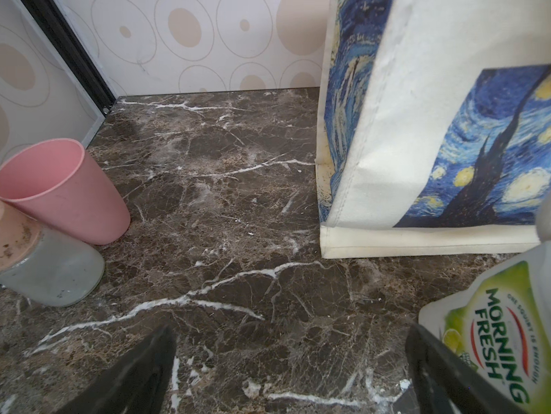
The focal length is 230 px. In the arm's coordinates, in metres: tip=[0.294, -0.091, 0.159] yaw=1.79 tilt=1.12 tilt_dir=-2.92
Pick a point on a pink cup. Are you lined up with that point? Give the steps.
Pink cup: pixel (82, 194)
Spot straight below the gripper: (291, 370)
Gap right in the picture ≈ -0.208 m
Gap up in the picture ≈ 0.131 m
Picture right, in the arm's axes = (cos(yaw), sin(yaw)) = (cos(1.79), sin(1.79)) = (-0.217, 0.976)
Picture up, in the arm's axes = (-sin(yaw), cos(yaw)) = (-0.976, -0.217)
Move = gap right × picture right + gap up × picture up = -0.208 × (-0.217, 0.976) + 0.131 × (-0.976, -0.217) = (-0.083, -0.231) m
Target = tip + move = (0.294, -0.091) + (-0.083, -0.231) = (0.211, -0.322) m
Length of the move = √((-0.083)² + (-0.231)²) = 0.245 m
Lined up (within 0.02 m)? 0.245 ≥ 0.02, so no
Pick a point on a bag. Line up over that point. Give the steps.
Bag: pixel (472, 94)
Spot straight below the gripper: (291, 370)
Gap right in the picture ≈ 0.100 m
Gap up in the picture ≈ 0.106 m
Picture right, in the arm's axes = (cos(yaw), sin(yaw)) = (cos(1.79), sin(1.79)) = (-0.217, 0.976)
Picture up, in the arm's axes = (-sin(yaw), cos(yaw)) = (-0.976, -0.217)
Move = gap right × picture right + gap up × picture up = 0.100 × (-0.217, 0.976) + 0.106 × (-0.976, -0.217) = (-0.125, 0.075) m
Target = tip + move = (0.294, -0.091) + (-0.125, 0.075) = (0.169, -0.016) m
Length of the move = √((-0.125)² + 0.075²) = 0.146 m
Lined up to begin with (within 0.02 m)? 0.146 ≥ 0.02, so no
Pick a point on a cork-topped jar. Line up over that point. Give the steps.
Cork-topped jar: pixel (34, 259)
Spot straight below the gripper: (291, 370)
Gap right in the picture ≈ -0.228 m
Gap up in the picture ≈ 0.072 m
Picture right, in the arm's axes = (cos(yaw), sin(yaw)) = (cos(1.79), sin(1.79)) = (-0.217, 0.976)
Picture up, in the arm's axes = (-sin(yaw), cos(yaw)) = (-0.976, -0.217)
Move = gap right × picture right + gap up × picture up = -0.228 × (-0.217, 0.976) + 0.072 × (-0.976, -0.217) = (-0.021, -0.238) m
Target = tip + move = (0.294, -0.091) + (-0.021, -0.238) = (0.273, -0.329) m
Length of the move = √((-0.021)² + (-0.238)²) = 0.239 m
Lined up to begin with (within 0.02 m)? 0.239 ≥ 0.02, so no
